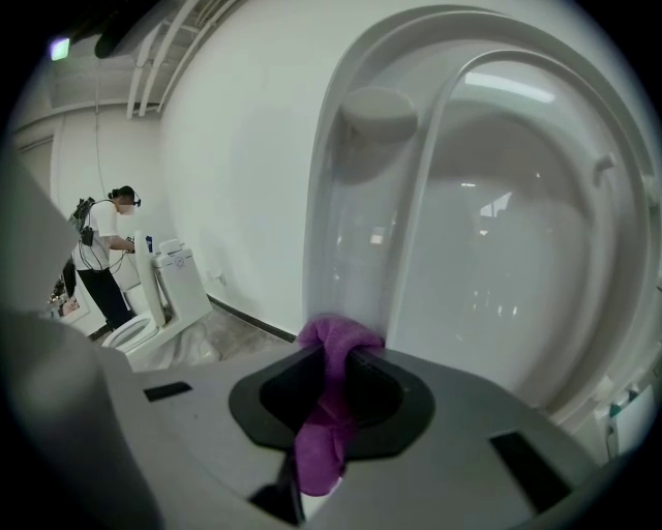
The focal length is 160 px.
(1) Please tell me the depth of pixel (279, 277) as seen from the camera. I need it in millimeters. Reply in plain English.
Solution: From the viewpoint of this photo, pixel (279, 277) is 763 mm away.
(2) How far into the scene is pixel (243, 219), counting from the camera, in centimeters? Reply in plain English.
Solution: Pixel (243, 219) is at a depth of 74.0 cm.
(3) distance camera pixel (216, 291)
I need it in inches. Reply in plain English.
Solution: In this image, the depth of pixel (216, 291) is roughly 49.4 in.
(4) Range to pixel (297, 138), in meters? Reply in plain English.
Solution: From the lens, pixel (297, 138) is about 0.462 m away.
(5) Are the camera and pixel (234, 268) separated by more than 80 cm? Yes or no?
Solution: Yes.
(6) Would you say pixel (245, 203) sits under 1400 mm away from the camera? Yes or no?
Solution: Yes.
